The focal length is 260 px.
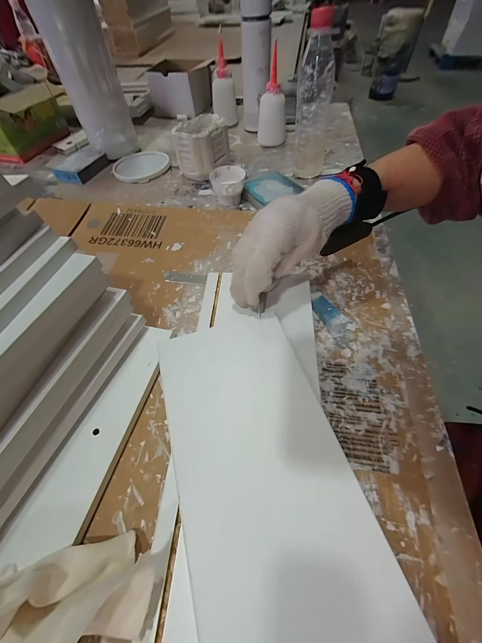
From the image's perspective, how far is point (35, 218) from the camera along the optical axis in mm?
234

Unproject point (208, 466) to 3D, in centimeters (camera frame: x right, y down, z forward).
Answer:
(-2.3, 10.3, 18.8)

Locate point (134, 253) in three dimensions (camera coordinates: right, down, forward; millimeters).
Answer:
(-168, -108, 418)

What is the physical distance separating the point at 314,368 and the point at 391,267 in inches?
9.53

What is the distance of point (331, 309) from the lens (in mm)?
323

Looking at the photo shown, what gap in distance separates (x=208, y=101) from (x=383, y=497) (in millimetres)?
963

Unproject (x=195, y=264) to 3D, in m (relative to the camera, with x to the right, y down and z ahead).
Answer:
(-0.069, -0.085, 0.398)

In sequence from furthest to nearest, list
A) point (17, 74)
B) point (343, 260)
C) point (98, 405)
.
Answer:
point (17, 74)
point (343, 260)
point (98, 405)

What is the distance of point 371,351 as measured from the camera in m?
0.303

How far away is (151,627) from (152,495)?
0.087 m

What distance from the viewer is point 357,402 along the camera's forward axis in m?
0.270

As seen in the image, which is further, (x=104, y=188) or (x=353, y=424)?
(x=104, y=188)

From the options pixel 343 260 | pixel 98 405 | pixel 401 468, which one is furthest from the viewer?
pixel 343 260

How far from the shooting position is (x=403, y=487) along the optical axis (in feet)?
0.744

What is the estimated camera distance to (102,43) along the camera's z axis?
0.493 m

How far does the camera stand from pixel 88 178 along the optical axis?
0.570 metres

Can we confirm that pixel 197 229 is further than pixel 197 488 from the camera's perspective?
Yes

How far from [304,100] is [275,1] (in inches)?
84.59

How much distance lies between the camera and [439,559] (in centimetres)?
20.2

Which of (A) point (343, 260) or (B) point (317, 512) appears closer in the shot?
(B) point (317, 512)

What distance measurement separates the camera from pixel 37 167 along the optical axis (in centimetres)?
61.2

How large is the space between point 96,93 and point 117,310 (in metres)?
0.535

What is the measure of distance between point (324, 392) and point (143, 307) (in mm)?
249
